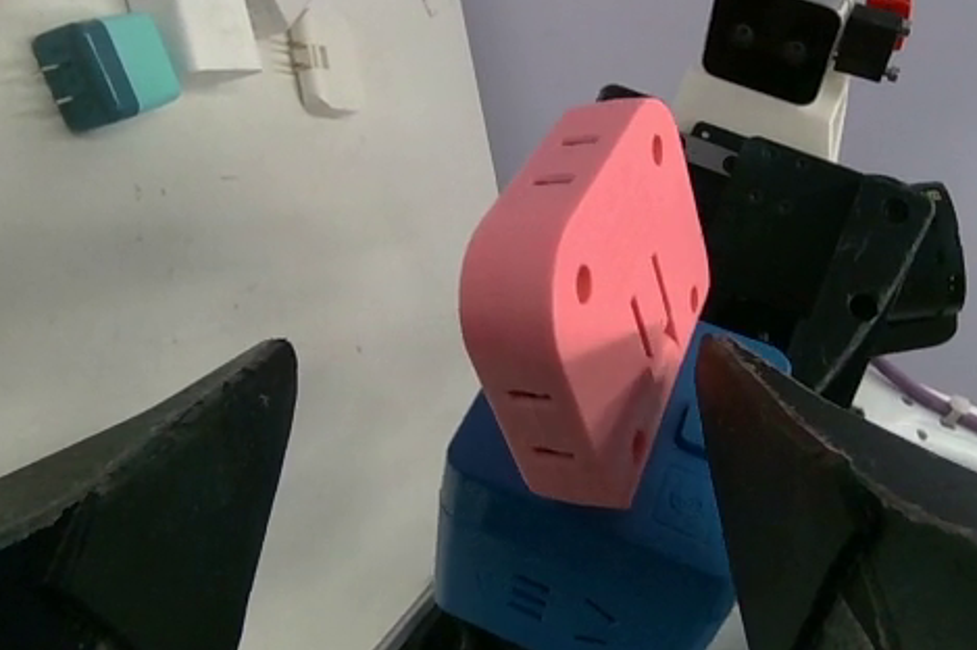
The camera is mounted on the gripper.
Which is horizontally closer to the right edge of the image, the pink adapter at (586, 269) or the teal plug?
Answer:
the pink adapter
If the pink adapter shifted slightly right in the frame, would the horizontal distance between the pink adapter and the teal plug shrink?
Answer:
no
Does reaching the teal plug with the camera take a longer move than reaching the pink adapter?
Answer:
yes
